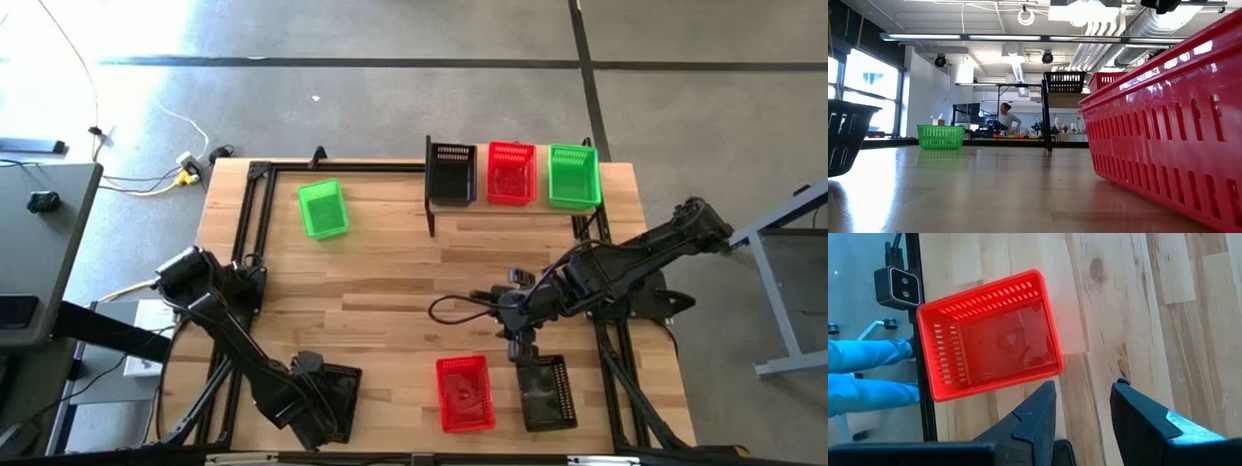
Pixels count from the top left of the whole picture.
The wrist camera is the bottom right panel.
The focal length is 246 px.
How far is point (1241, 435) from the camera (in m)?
0.278
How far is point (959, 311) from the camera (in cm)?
30.5
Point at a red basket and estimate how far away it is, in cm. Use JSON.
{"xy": [990, 337], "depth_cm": 32.8}
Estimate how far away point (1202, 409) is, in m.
0.286
